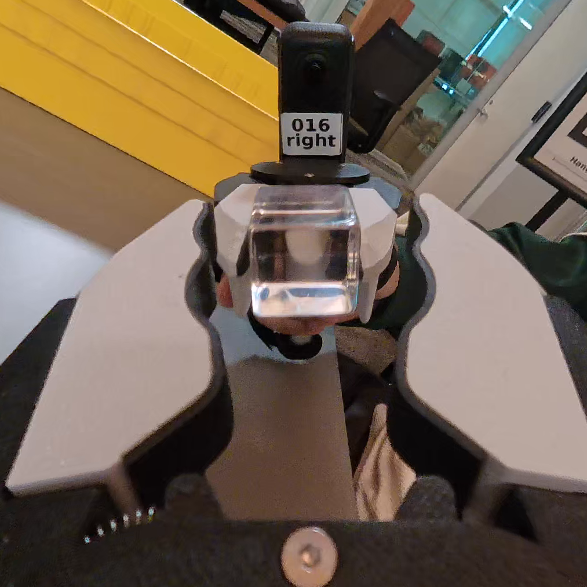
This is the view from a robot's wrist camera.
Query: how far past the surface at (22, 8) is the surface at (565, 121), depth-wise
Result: Around 514 millimetres deeper.
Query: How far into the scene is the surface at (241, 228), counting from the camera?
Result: It's 189 millimetres away.
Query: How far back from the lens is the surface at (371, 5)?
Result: 2513 millimetres.
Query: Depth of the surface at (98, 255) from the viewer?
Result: It's 307 millimetres away.
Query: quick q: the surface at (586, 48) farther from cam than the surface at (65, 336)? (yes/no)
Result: Yes
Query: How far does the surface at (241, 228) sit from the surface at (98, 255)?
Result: I'd say 158 millimetres.
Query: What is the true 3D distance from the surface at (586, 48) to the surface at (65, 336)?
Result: Best guess: 3834 millimetres.
